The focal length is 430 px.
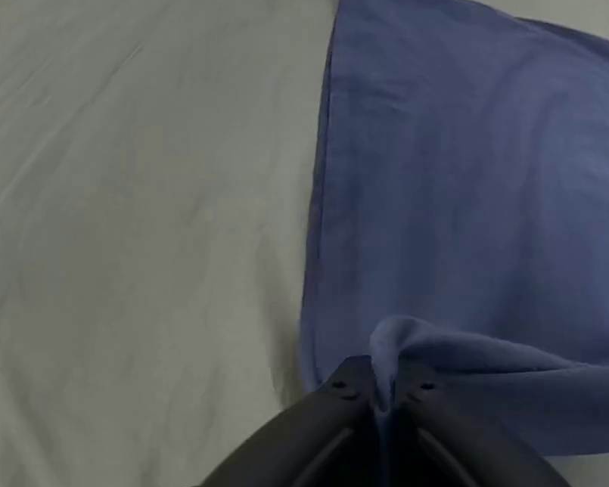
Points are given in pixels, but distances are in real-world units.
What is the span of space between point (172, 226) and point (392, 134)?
0.508 feet

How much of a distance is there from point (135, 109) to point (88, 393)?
0.624 ft

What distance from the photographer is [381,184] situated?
26.1 cm

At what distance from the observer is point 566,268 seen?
229 mm

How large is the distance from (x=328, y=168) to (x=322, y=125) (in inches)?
1.50

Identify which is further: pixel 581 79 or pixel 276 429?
pixel 581 79

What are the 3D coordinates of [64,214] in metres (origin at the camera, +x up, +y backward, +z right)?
(0.013, -0.245, -0.150)

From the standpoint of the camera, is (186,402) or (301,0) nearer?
(186,402)

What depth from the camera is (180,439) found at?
19.3 centimetres

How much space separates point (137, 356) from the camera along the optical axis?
21.0 cm

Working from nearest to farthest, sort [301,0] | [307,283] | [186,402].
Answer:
1. [186,402]
2. [307,283]
3. [301,0]

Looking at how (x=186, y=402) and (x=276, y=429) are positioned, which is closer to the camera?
(x=276, y=429)

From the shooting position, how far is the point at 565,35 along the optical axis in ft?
1.181

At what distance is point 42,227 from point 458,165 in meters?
0.271

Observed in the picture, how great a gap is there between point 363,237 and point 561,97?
23.1 centimetres

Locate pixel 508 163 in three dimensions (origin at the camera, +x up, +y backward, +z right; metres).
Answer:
(0.054, -0.273, 0.142)

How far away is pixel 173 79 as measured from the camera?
11.85 inches

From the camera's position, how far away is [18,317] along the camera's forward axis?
21.2 centimetres

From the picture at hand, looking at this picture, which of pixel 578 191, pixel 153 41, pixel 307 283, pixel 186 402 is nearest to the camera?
pixel 186 402

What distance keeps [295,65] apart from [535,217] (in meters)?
0.210

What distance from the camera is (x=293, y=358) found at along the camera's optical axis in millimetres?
215

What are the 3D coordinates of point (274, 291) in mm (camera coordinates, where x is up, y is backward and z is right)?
(-26, -230, -16)

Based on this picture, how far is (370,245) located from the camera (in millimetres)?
241
